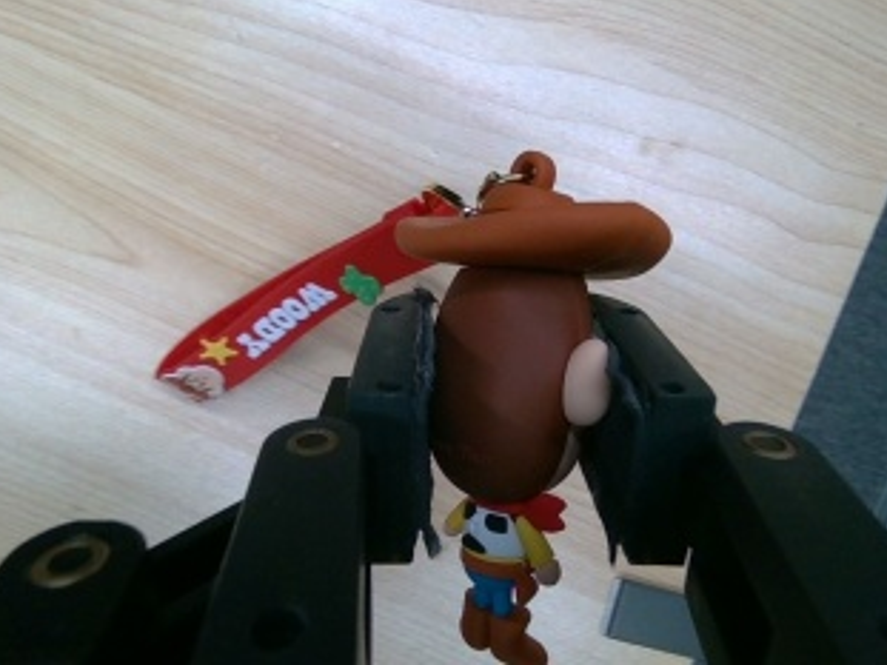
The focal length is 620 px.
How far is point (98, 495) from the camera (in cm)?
19.8
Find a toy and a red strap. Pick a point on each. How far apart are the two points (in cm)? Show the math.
Toy: at (534, 241), depth ~ 8.8 cm
Red strap: at (238, 343), depth ~ 18.7 cm
Gap in the image plane ~ 7.8 cm
Depth gap = 18.7 - 8.8 = 9.9 cm
Distance = sqrt(gap in the image plane**2 + depth gap**2) = sqrt(7.8**2 + 9.9**2) = 12.6 cm
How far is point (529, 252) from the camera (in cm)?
9.0
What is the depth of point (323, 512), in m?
0.061
